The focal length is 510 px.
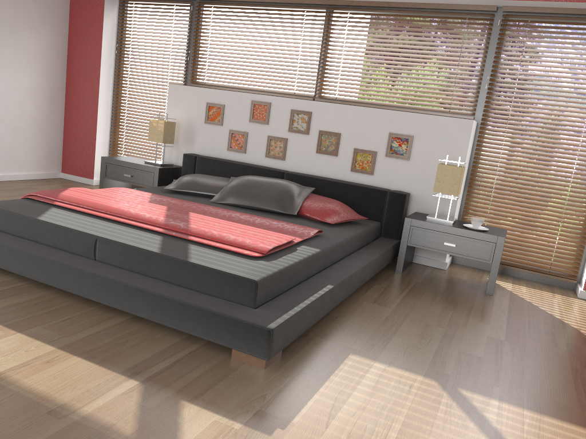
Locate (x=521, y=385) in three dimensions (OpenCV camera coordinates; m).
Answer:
(1.01, 0.74, 2.25)

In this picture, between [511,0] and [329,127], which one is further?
[329,127]

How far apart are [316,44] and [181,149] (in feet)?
5.43

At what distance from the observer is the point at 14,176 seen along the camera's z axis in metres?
5.33

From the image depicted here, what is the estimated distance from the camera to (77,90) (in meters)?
5.64

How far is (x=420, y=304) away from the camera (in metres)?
3.15

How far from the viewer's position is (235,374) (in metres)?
2.00

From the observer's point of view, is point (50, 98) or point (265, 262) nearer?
point (265, 262)

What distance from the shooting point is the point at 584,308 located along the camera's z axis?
3563mm

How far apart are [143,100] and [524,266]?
4109 millimetres

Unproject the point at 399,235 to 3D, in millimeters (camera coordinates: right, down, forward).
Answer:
(853, 130, 4057)

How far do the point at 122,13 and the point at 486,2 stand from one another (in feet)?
12.2

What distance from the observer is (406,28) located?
4296 mm

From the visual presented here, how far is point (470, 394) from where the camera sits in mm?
2100

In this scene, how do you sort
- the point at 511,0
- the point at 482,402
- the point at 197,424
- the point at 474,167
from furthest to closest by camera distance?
the point at 474,167
the point at 511,0
the point at 482,402
the point at 197,424

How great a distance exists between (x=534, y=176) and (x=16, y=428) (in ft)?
12.6

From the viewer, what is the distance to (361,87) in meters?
4.52

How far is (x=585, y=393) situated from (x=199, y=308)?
1.75 meters

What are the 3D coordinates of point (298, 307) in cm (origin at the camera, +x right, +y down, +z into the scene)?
(2, 40, 229)

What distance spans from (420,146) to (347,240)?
126 cm

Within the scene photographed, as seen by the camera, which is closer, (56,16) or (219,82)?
(219,82)

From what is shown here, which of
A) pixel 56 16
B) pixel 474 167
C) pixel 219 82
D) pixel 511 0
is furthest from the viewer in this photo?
pixel 56 16

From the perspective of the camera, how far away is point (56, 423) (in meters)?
1.56
